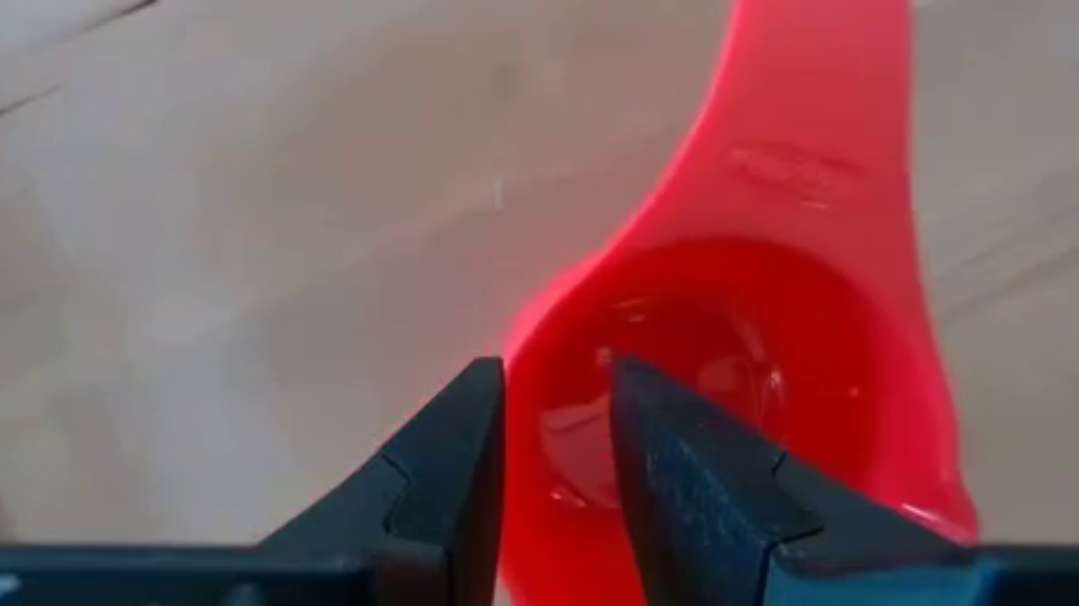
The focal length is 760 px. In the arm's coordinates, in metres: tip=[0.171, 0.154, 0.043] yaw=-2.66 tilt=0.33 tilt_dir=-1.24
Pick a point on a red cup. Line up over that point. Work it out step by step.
Red cup: at (753, 283)
Going straight down, the gripper lands at: (530, 343)
Gap right in the image ≈ 0.034 m
Gap up in the image ≈ 0.015 m
Image right, in the arm's axes = (cos(yaw), sin(yaw)) = (cos(-2.66), sin(-2.66)) = (-0.886, -0.463)
Image up, in the arm's axes = (-sin(yaw), cos(yaw)) = (0.463, -0.886)
Move = gap right × image right + gap up × image up = 0.034 × (-0.886, -0.463) + 0.015 × (0.463, -0.886) = (-0.023, -0.029) m
New position = tip + move = (0.171, 0.154) + (-0.023, -0.029) = (0.148, 0.125) m
Distance to move = √((-0.023)² + (-0.029)²) = 0.037 m
Lined up before the move (within 0.02 m)? 0.037 ≥ 0.02, so no
